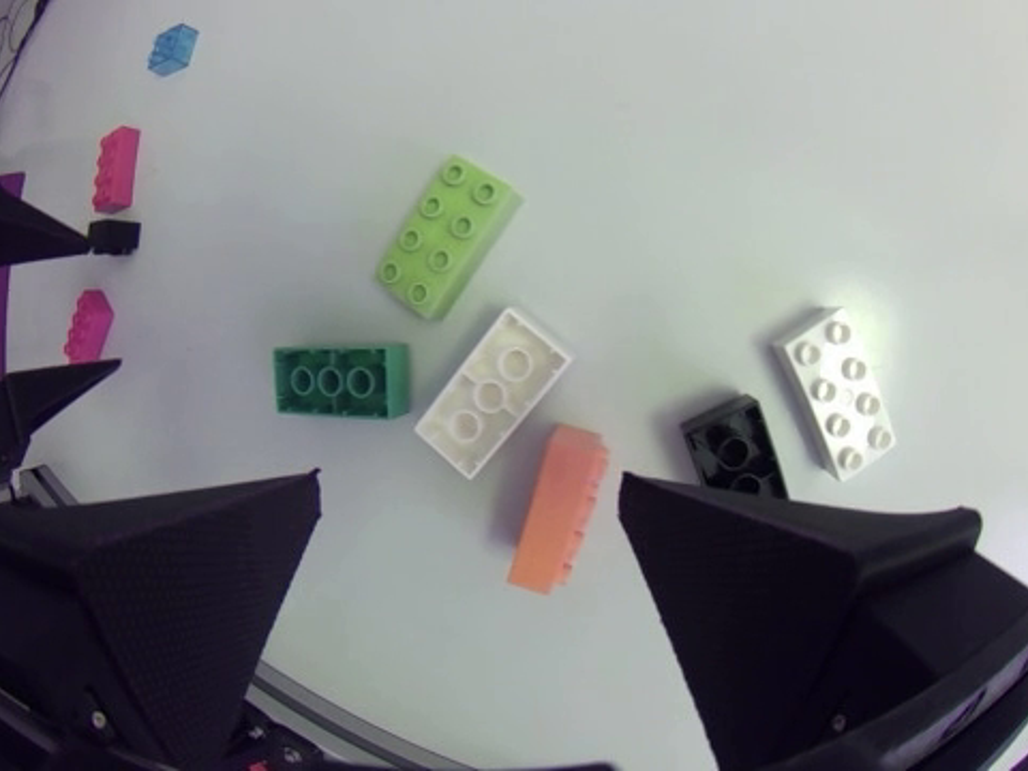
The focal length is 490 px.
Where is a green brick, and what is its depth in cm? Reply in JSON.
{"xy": [467, 202], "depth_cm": 18.6}
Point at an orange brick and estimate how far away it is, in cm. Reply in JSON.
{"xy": [577, 452], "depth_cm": 17.0}
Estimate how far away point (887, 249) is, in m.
0.150
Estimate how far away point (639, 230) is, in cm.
18.5
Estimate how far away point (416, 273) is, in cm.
19.5
